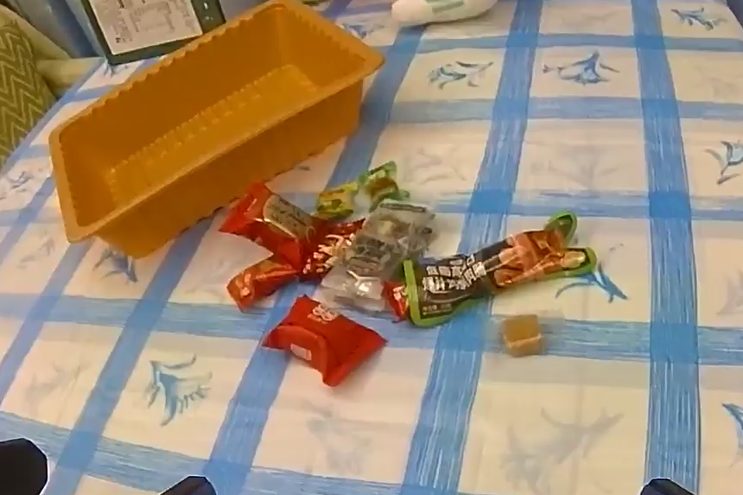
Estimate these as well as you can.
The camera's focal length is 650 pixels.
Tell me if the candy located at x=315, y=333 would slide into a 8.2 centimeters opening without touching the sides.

Yep.

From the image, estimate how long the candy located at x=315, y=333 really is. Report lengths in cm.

Around 5.2 centimeters.

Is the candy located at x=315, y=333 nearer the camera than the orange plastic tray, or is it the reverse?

The candy.

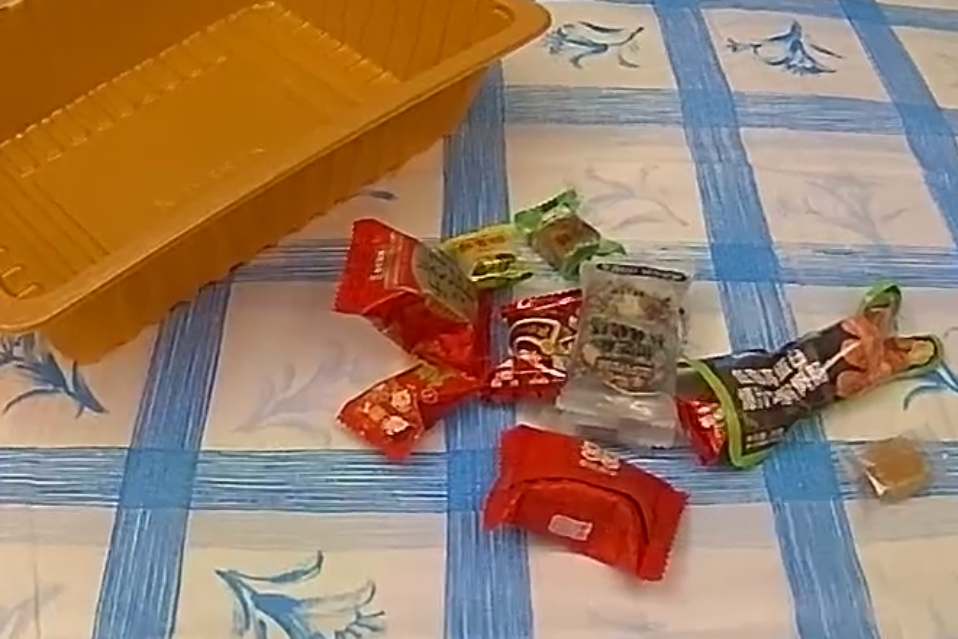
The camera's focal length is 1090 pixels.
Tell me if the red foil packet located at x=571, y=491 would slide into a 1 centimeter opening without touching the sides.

Nope.

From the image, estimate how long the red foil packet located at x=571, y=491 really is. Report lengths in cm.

Around 6.4 centimeters.

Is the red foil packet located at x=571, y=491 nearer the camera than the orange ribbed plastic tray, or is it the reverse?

The red foil packet.

